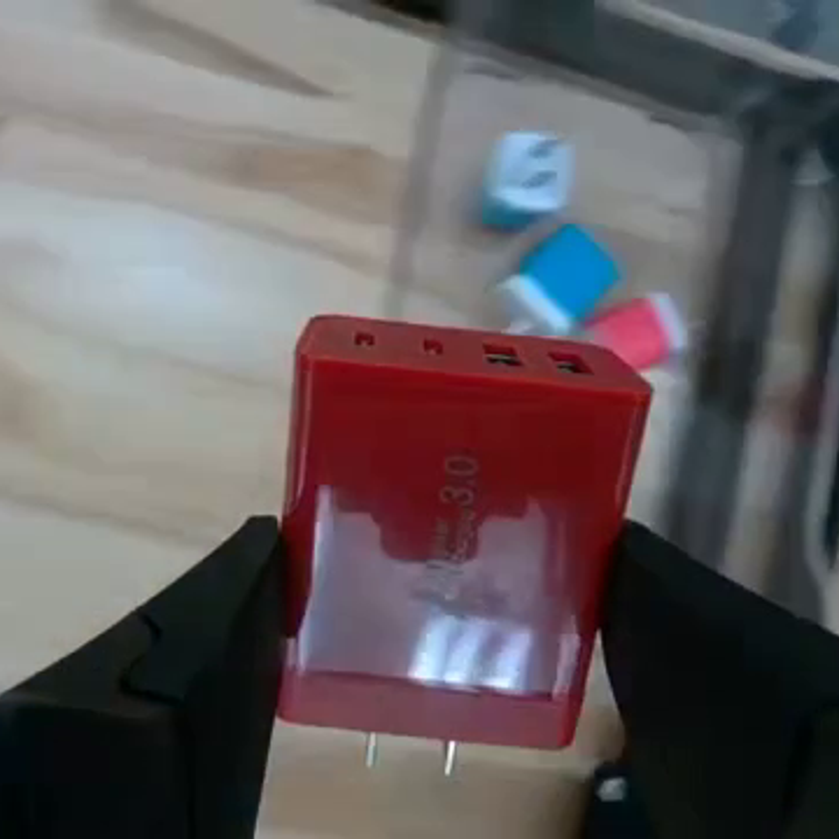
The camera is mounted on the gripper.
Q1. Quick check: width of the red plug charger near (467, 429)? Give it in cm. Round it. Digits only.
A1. 4

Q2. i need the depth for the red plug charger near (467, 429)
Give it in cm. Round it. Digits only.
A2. 9

